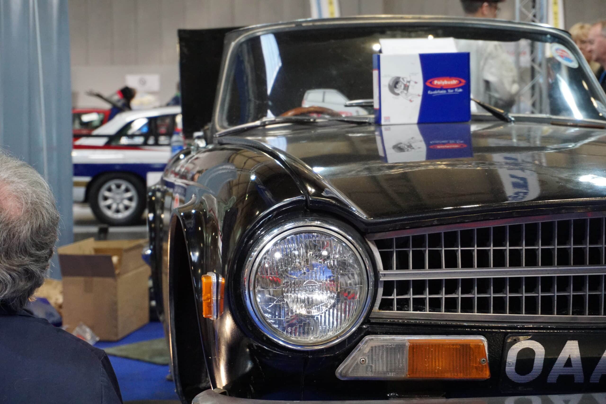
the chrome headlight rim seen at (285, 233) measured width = 0.2 metres
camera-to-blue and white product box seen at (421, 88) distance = 2.1 metres
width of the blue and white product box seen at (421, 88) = 0.2 metres
